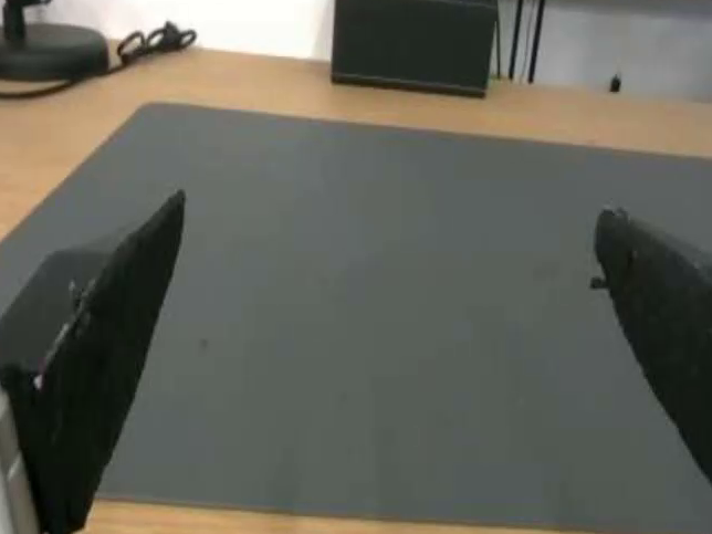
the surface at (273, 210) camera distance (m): 0.365
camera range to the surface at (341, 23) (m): 0.639
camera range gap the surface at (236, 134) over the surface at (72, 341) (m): 0.393
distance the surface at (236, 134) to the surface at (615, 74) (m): 3.003
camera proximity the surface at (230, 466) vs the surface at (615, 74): surface at (230, 466)
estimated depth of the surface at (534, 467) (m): 0.218
